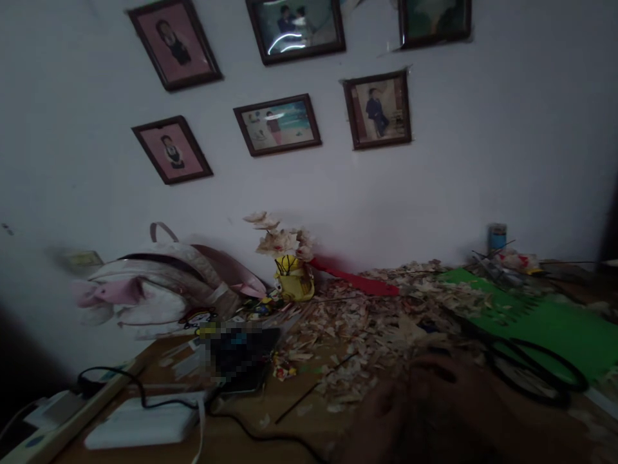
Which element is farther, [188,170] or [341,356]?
[188,170]

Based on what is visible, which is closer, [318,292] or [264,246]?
[264,246]

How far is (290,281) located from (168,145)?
0.615m

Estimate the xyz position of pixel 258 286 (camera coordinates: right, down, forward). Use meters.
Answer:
(-0.170, 0.254, 0.731)

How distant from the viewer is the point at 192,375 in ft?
1.473

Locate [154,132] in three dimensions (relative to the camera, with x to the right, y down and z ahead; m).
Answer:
(-0.419, -0.363, 0.608)

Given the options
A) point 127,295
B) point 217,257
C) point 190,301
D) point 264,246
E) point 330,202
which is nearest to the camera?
point 264,246

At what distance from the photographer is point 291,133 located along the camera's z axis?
21.38 inches

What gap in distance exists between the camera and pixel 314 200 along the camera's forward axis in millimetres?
618

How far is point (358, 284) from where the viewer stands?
0.598m

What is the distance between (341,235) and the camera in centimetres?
65.2

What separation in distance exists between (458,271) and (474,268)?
9.2cm

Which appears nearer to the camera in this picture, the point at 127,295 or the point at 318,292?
the point at 127,295

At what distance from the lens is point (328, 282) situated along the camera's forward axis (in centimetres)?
68.1

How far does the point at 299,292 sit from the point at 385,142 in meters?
0.613

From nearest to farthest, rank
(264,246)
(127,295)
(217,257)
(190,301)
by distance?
(264,246)
(127,295)
(190,301)
(217,257)

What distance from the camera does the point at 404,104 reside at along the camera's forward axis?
0.469 meters

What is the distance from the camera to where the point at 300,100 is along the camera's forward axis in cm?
51.0

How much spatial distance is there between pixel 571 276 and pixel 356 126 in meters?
0.792

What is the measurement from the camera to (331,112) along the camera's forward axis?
513mm

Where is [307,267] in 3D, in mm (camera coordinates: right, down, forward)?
(-3, 148, 636)

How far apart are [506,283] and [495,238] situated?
0.564ft

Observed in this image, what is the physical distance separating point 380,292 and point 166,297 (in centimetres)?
50.7
